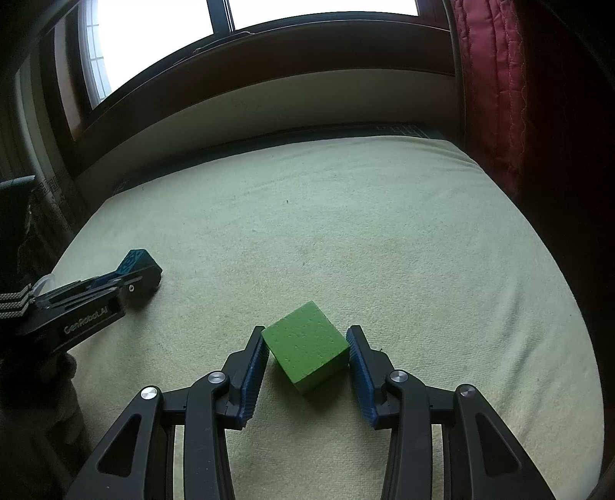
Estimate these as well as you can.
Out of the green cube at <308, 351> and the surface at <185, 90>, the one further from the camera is the surface at <185, 90>.
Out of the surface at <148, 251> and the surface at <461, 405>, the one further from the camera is the surface at <148, 251>.
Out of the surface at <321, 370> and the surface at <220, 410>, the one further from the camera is the surface at <321, 370>.
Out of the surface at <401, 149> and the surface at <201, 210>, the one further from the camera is the surface at <401, 149>.
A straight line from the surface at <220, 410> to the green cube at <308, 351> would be 0.050 m long.
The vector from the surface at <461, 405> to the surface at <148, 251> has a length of 0.322 m.
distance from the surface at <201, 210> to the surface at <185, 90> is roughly 0.365 m
